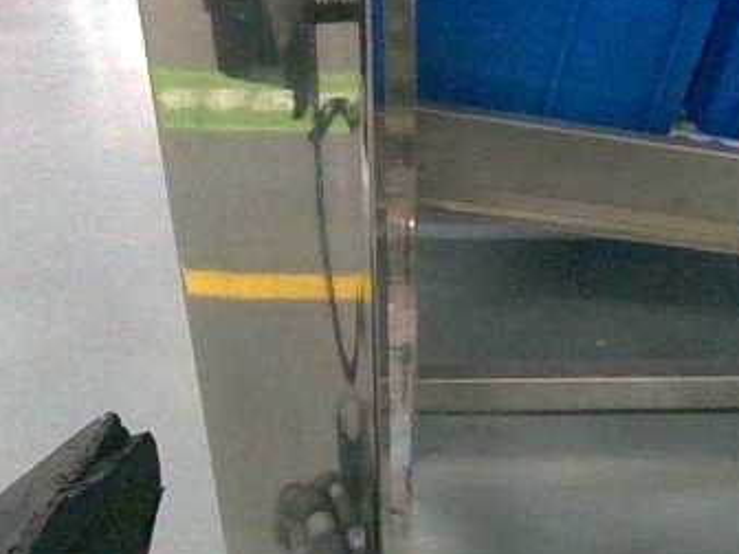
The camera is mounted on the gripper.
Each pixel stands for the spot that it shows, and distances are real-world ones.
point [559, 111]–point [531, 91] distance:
4 cm
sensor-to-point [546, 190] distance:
83 cm
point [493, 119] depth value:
79 cm
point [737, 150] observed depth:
82 cm
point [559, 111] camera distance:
84 cm
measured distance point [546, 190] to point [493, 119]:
9 cm
